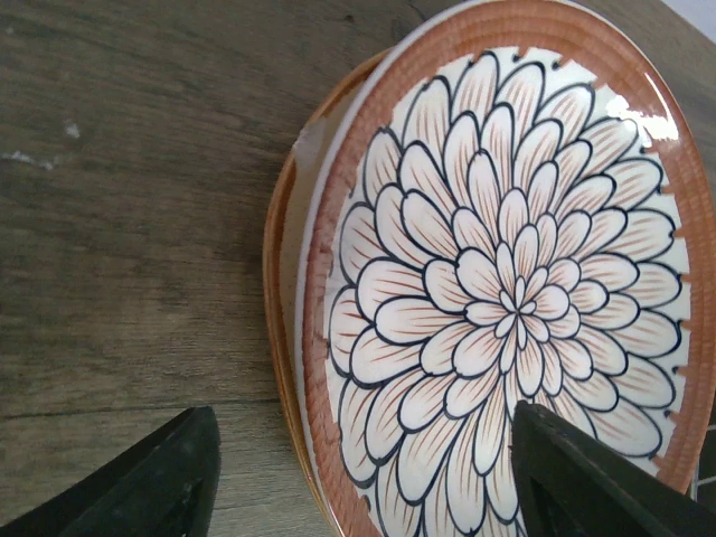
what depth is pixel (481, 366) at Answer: Approx. 16.1 cm.
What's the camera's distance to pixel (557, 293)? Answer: Approx. 18.4 cm.
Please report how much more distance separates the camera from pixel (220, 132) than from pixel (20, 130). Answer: Approx. 2.5 cm.
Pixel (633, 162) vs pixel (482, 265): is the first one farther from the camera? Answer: Yes.
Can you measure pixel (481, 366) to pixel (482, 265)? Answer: Approx. 3.7 cm.
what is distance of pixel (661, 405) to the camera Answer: Approx. 19.5 cm.
